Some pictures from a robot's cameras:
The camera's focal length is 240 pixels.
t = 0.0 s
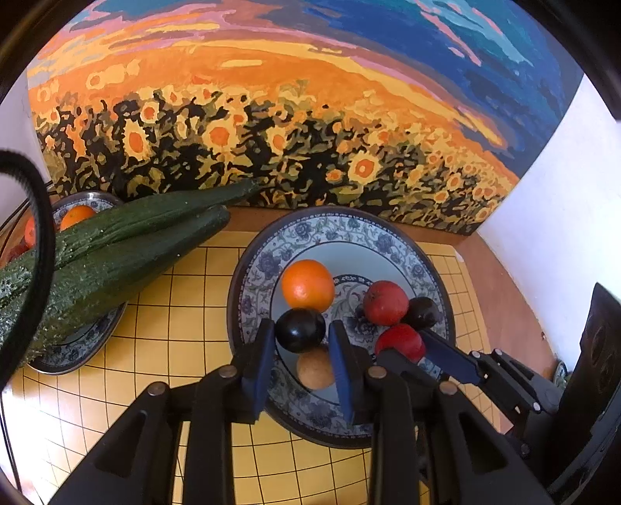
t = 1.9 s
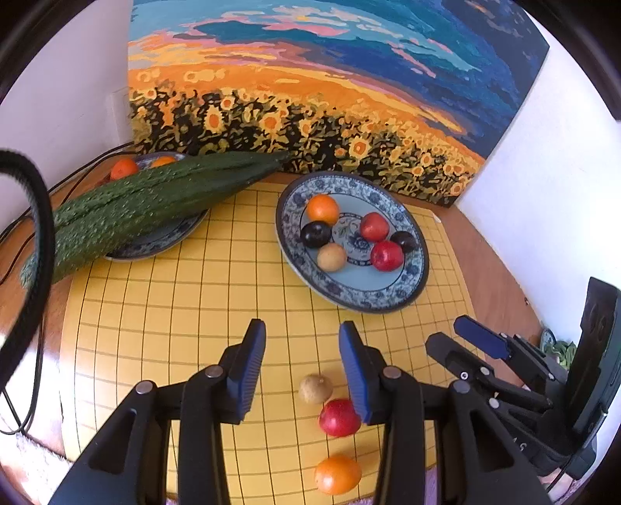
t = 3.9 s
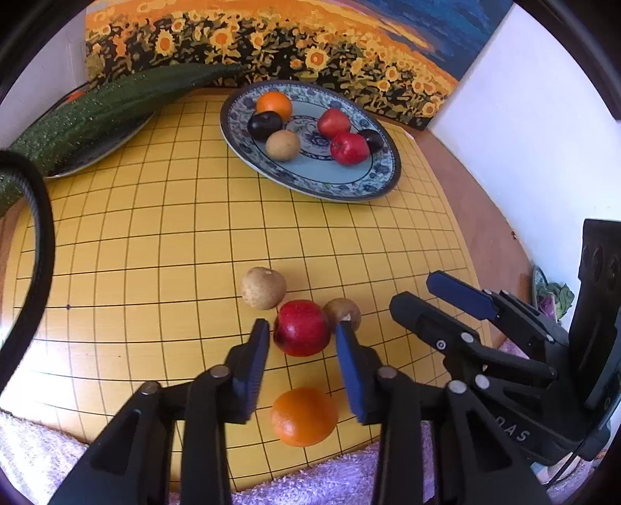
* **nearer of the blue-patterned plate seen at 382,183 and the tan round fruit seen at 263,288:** the tan round fruit
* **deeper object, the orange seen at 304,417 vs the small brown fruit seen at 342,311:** the small brown fruit
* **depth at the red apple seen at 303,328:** 112 millimetres
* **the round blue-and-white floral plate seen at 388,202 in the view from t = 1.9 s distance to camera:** 280 millimetres
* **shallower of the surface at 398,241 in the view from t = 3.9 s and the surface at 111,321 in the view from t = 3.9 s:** the surface at 111,321 in the view from t = 3.9 s
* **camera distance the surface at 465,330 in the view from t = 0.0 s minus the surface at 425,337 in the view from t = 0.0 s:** 54 millimetres
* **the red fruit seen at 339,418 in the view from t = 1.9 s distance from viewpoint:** 137 millimetres
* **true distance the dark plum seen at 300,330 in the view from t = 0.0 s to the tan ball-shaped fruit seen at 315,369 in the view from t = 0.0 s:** 26 millimetres
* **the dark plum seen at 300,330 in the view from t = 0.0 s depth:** 112 millimetres
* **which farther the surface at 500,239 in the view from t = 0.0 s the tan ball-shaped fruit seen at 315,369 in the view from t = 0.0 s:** the surface at 500,239 in the view from t = 0.0 s
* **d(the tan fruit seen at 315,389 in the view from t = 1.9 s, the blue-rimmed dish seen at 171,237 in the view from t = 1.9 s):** 173 millimetres
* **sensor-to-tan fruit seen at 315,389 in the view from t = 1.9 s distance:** 149 millimetres
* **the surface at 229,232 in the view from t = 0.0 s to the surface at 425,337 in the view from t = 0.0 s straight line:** 160 millimetres
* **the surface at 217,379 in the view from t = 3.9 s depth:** 72 millimetres
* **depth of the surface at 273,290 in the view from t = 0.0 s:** 153 millimetres
